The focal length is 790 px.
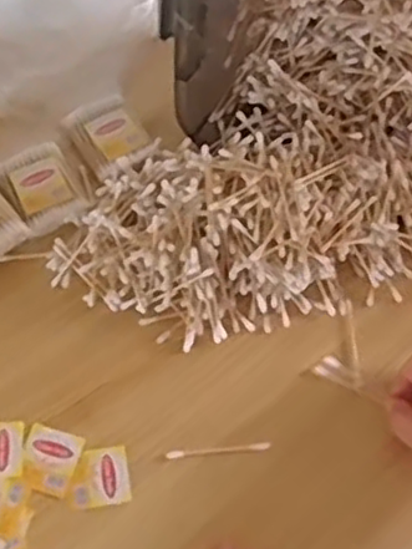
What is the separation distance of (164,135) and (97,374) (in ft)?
0.753

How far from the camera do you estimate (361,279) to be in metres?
0.623

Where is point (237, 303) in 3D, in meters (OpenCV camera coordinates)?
(0.023, 0.021, 0.602)

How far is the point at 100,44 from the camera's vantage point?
0.703 meters

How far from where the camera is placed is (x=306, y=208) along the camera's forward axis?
59.0 cm

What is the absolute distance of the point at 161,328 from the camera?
0.594m

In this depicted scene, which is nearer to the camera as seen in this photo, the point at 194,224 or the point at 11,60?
the point at 194,224

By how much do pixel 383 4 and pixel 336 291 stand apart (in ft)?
0.778

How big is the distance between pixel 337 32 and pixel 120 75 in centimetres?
19.2

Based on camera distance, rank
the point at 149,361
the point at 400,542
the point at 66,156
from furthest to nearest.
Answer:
the point at 66,156 → the point at 149,361 → the point at 400,542

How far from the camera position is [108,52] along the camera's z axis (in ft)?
2.300

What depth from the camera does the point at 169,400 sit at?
57.1cm

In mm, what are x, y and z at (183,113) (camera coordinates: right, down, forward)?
(-19, -136, 667)

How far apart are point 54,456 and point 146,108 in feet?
1.029

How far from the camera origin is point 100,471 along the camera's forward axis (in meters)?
0.543

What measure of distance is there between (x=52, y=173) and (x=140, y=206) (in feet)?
0.276

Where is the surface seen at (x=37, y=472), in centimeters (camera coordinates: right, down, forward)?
(-11.4, 13.4, 54.1)

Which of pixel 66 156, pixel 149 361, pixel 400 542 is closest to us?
pixel 400 542

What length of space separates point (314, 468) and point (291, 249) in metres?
0.154

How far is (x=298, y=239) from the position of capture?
58.0cm

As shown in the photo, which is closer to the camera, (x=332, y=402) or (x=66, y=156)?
(x=332, y=402)

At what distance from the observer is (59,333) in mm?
592

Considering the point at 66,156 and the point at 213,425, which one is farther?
the point at 66,156
